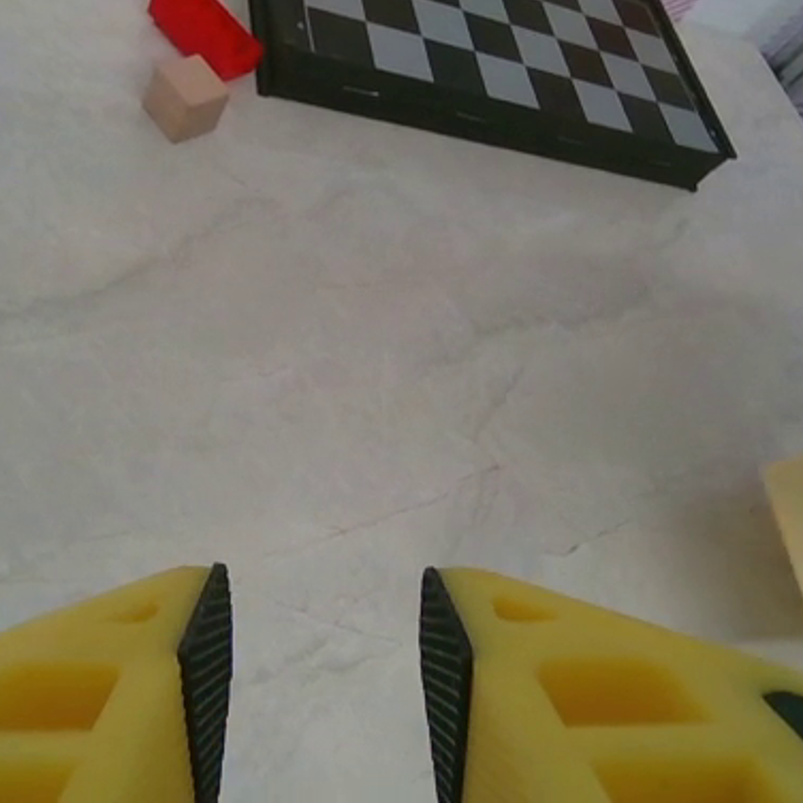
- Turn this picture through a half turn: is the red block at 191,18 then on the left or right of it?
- right
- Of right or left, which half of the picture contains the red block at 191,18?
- left
